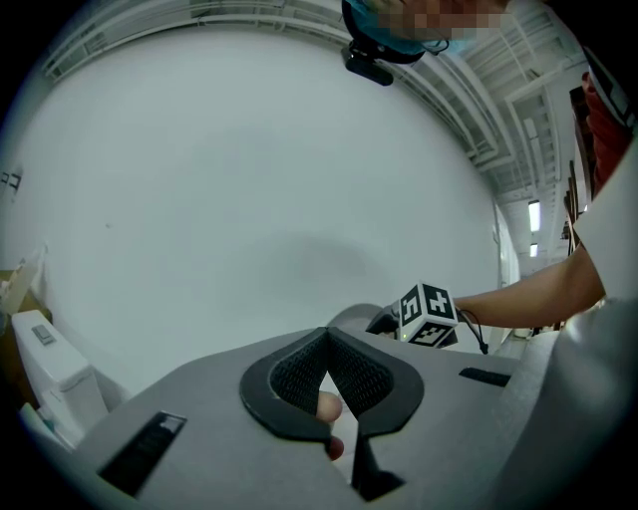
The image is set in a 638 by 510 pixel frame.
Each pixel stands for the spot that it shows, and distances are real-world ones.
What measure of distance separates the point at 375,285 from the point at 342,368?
0.352 metres

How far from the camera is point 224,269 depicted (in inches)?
11.42

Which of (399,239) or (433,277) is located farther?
(433,277)

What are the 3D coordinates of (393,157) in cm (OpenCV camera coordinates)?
(28.6, -38.0, 50.5)

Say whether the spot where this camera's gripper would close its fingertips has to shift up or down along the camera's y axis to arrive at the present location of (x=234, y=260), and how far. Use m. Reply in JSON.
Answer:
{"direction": "up", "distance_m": 0.038}

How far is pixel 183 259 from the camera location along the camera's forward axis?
0.856 ft

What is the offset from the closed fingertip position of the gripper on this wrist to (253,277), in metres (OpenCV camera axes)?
(-0.154, -0.001, 0.199)

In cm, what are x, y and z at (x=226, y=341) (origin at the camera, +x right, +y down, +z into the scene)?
(-20.8, 19.4, 27.4)

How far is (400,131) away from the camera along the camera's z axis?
1.836 feet

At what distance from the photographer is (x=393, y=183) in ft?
1.582

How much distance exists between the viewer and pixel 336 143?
41.7cm

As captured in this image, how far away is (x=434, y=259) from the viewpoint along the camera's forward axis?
52.4cm

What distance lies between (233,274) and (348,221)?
1.018 ft

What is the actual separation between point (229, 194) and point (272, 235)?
14.2 cm

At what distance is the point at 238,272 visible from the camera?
0.299 meters

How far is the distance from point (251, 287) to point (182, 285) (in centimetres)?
15.7

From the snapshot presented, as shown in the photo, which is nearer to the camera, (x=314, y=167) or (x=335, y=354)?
(x=335, y=354)

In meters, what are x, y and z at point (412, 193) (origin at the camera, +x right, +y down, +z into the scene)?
(0.357, -0.235, 0.515)

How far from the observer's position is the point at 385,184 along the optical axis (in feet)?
1.529

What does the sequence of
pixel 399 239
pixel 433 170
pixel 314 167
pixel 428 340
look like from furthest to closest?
pixel 433 170 → pixel 399 239 → pixel 314 167 → pixel 428 340

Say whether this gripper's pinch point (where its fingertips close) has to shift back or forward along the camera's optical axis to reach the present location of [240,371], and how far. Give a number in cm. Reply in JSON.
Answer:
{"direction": "back", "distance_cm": 5.6}

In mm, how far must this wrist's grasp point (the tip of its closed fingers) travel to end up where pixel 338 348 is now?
22

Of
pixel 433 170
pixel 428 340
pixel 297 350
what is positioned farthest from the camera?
pixel 433 170

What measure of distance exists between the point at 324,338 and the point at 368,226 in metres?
0.376

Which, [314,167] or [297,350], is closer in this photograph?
[297,350]

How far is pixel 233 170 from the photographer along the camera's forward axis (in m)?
0.311

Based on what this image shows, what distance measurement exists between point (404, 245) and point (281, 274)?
398 mm
